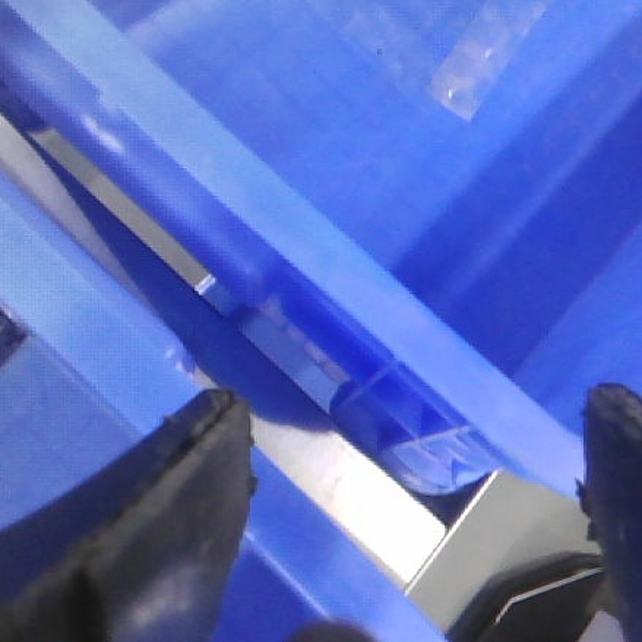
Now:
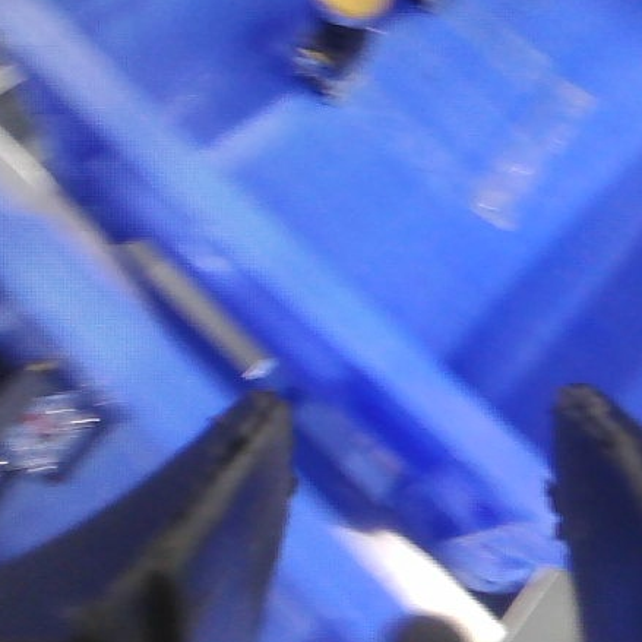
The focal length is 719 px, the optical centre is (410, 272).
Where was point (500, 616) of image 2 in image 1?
[448, 521]
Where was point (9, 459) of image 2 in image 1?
out of view
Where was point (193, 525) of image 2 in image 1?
on the gripper
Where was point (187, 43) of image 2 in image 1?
out of view
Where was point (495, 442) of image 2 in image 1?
[432, 344]
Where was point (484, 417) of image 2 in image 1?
[421, 317]
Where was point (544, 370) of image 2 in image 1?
[504, 271]
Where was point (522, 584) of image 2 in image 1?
[475, 487]
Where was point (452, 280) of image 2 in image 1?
[407, 174]
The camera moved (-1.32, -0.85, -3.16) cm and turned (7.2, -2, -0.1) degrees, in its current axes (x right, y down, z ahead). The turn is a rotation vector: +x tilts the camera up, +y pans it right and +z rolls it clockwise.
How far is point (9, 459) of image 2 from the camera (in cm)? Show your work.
In image 1: out of view, so can't triangulate
Depth ≈ 33.2 cm
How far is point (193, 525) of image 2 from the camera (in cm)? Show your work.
In image 1: it moves with the camera, so can't triangulate
Depth ≈ 7.3 cm
